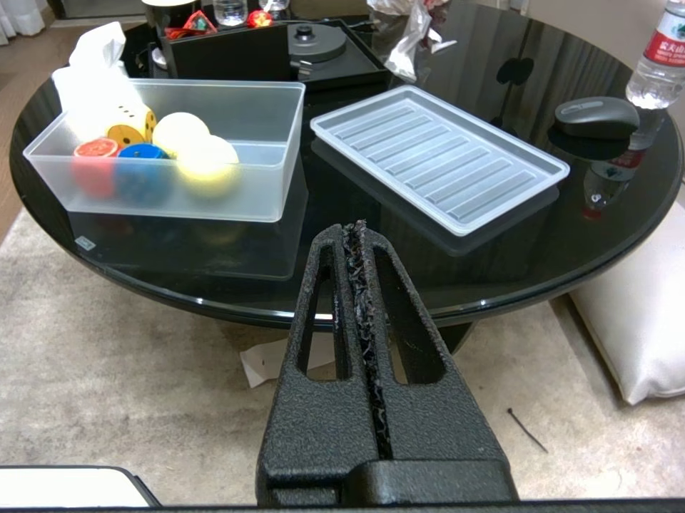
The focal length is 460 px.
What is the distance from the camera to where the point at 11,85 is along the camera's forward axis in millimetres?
1574

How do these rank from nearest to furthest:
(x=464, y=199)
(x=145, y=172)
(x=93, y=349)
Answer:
(x=145, y=172) → (x=464, y=199) → (x=93, y=349)

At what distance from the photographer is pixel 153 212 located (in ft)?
1.540

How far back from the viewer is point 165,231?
45.8 centimetres

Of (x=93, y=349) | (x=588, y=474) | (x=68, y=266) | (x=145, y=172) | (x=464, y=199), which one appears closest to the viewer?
(x=145, y=172)

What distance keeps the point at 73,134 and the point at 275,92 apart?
8.90 inches

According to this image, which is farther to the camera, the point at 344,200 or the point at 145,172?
the point at 344,200

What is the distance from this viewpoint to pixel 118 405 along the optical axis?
29.24 inches

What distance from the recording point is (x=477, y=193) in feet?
1.659

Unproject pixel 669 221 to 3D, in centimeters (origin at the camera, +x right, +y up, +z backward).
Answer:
(60.6, 6.6, -90.6)

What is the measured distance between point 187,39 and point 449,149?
352 mm

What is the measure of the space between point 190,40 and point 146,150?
191 millimetres

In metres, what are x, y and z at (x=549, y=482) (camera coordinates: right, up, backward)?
(0.297, -0.325, -0.689)

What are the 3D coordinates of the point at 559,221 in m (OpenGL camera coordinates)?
(0.218, 0.035, -0.485)

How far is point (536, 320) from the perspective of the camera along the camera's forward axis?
2.936 feet

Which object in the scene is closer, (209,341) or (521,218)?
(521,218)

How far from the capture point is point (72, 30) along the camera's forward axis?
1946mm

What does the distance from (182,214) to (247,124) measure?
0.152 metres

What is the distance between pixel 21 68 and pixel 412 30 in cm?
166.7

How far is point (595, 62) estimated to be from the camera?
2.419 feet

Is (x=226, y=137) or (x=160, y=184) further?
(x=226, y=137)

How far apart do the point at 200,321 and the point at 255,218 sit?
47.9 centimetres

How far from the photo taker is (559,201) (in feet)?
1.663
